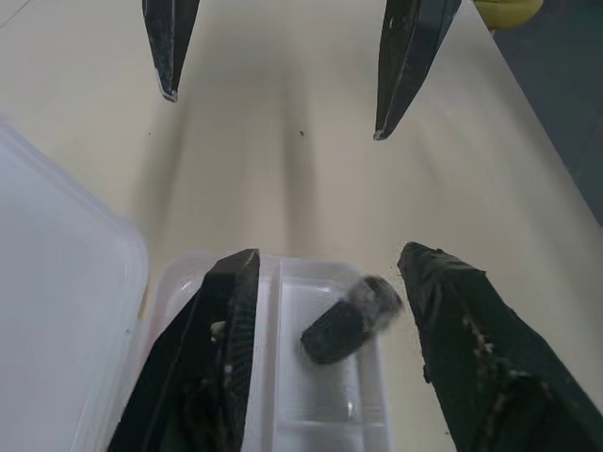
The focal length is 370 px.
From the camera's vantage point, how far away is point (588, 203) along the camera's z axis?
219 mm

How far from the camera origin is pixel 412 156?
0.22 meters

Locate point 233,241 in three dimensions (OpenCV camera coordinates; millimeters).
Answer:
(-31, 6, 173)

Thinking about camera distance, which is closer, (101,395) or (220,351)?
(220,351)

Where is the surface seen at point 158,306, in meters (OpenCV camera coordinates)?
(-0.055, 0.031, 0.144)

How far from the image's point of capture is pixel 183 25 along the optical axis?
103 mm

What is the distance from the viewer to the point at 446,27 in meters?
0.09

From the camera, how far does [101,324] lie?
5.59 inches

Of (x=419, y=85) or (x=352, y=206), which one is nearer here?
(x=419, y=85)

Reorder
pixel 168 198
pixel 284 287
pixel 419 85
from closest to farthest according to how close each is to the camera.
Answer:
pixel 419 85 → pixel 284 287 → pixel 168 198

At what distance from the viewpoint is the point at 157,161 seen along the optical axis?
19.8 centimetres

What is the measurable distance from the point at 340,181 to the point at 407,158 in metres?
0.05

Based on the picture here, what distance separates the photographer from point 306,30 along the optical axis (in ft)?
0.98

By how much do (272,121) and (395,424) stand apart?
6.86 inches

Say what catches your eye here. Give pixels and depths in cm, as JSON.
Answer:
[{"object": "small dark grey stub", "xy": [353, 323], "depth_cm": 13.7}]

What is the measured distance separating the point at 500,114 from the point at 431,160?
0.280 ft

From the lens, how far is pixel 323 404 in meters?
0.13

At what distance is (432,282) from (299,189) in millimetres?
123
